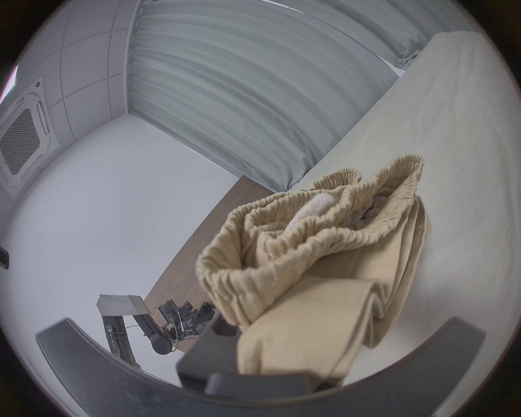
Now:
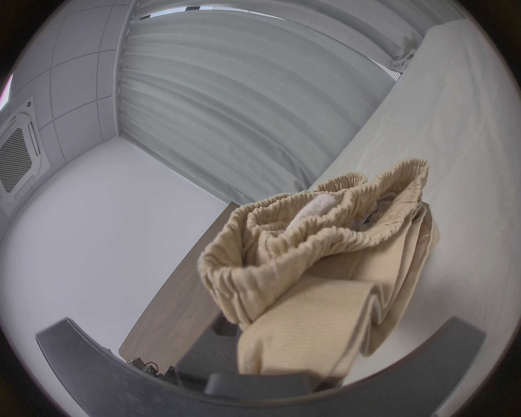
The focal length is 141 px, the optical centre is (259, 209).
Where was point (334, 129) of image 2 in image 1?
[341, 114]
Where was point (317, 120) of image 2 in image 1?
[327, 104]
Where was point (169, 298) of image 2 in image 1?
[187, 259]
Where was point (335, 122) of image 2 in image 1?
[343, 107]
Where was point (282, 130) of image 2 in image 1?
[295, 110]
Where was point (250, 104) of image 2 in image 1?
[267, 85]
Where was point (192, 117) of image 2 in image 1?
[209, 94]
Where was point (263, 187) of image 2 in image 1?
[274, 162]
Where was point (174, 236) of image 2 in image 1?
[190, 204]
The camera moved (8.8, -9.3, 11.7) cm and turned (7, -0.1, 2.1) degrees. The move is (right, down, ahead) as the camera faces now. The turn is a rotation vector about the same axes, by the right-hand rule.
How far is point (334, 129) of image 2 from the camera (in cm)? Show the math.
Same point in image 1: (341, 114)
Lens distortion: too large to triangulate
Depth ~ 72.5 cm
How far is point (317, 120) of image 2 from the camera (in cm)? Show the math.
Same point in image 1: (327, 104)
Lens distortion: too large to triangulate
Depth ~ 72.6 cm
